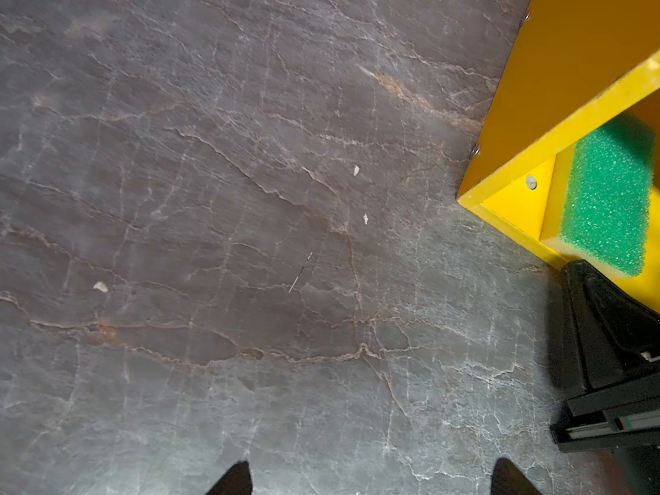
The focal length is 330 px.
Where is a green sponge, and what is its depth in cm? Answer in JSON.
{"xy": [595, 226], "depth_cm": 21.7}
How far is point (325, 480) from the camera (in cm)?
17.3
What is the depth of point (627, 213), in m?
0.227
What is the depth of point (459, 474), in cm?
19.7
